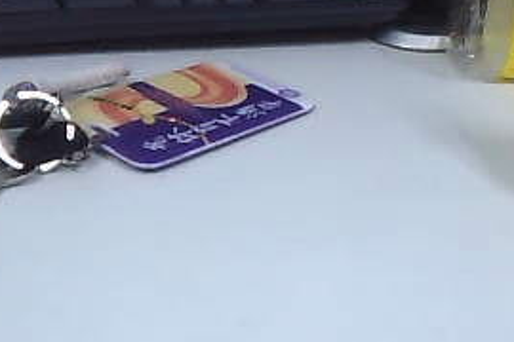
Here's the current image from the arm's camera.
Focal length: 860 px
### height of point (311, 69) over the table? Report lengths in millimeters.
0 mm.

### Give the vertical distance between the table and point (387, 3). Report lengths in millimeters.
22 mm.

